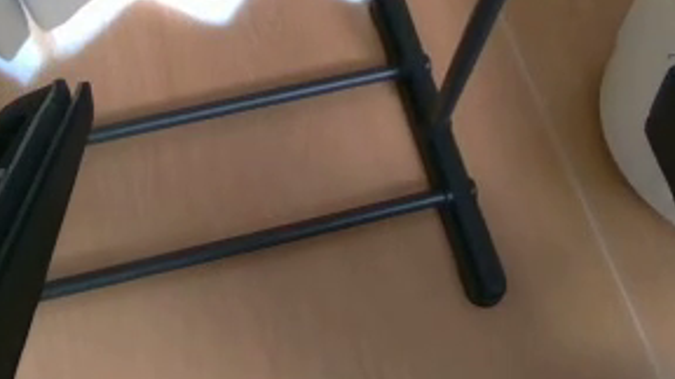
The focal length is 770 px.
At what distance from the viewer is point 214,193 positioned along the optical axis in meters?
0.880

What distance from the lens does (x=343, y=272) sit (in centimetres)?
85.5

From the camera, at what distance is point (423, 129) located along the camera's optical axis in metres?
0.909

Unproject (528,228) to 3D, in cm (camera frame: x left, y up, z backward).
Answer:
(-21.6, -4.2, -88.7)

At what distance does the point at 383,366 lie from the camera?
0.822 m

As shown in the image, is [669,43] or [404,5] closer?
[669,43]

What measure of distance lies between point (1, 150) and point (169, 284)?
0.669 m

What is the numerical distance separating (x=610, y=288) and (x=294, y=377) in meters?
0.360

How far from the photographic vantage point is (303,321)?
83.3cm

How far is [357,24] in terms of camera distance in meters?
0.976

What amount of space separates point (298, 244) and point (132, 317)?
0.637 feet

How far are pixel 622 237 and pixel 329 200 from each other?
335 mm

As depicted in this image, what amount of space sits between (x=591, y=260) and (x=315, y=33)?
426 millimetres

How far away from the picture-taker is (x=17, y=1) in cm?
84.2

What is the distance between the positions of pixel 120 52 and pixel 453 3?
42.9 centimetres

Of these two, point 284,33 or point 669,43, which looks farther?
point 284,33

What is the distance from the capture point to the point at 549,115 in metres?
0.941

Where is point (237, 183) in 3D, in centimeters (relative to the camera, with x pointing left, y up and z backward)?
(11.5, 0.8, -88.6)

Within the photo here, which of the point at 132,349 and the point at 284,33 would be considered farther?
the point at 284,33

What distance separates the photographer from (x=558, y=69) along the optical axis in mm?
968

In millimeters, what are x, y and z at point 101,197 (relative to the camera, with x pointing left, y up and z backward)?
(267, -8, -870)
